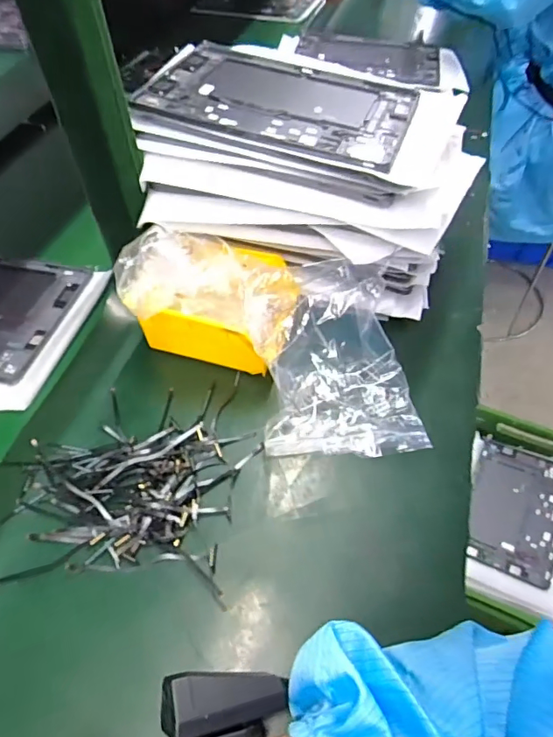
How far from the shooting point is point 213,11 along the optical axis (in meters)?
1.105

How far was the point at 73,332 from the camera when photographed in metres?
0.508

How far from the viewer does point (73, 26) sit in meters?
0.339

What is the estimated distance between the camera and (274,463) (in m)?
0.419

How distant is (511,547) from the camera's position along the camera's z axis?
869mm

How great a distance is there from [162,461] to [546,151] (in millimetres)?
1027

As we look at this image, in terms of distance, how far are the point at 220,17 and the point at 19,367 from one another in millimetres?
1015

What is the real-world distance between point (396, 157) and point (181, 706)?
44.1cm

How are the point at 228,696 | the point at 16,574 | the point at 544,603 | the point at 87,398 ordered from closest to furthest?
1. the point at 228,696
2. the point at 16,574
3. the point at 87,398
4. the point at 544,603

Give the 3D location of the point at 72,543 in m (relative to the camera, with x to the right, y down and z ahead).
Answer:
(-0.158, 0.136, 0.377)

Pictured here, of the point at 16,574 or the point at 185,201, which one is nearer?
the point at 16,574

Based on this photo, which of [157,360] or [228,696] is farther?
[157,360]

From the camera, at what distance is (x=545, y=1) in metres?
0.810

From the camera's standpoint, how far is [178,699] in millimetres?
272

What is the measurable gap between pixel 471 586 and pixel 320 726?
68.1 centimetres

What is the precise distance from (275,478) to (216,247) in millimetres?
216

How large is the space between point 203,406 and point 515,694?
30.7 centimetres

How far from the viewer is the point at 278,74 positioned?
53.1cm

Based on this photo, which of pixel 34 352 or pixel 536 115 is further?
pixel 536 115

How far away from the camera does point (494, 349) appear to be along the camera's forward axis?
4.893ft

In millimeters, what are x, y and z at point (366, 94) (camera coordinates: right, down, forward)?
(93, -284, 507)

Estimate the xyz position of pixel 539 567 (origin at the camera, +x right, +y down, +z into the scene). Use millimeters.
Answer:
(453, 343, 841)

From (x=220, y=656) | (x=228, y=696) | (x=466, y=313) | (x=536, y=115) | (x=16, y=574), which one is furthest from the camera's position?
(x=536, y=115)
